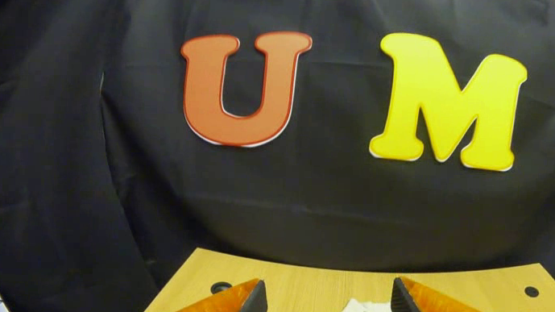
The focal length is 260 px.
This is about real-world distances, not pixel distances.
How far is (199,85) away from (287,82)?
0.132 metres

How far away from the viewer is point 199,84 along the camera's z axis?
351mm

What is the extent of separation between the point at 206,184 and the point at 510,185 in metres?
0.469

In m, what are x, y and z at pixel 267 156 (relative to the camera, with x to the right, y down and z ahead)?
(-0.014, 0.000, 0.343)

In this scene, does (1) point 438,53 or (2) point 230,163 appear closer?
(1) point 438,53

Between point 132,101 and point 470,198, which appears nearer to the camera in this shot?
point 470,198

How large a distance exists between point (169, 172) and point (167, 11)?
0.305 metres

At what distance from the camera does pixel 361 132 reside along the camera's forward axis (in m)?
0.313

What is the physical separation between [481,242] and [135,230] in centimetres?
66.5

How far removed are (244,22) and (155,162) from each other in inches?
11.06

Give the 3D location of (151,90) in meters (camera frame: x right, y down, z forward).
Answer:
(-0.211, -0.123, 0.378)

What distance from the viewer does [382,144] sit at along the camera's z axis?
305mm

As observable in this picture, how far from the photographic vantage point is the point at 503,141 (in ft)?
0.855

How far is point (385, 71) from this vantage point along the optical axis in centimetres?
29.0

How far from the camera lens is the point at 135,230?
47.1cm

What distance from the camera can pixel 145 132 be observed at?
0.393 metres

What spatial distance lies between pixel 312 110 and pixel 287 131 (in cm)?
4.5

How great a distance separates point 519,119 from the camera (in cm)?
24.5

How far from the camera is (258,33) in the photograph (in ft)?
0.994

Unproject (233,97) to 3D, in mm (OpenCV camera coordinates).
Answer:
(-62, -90, 340)
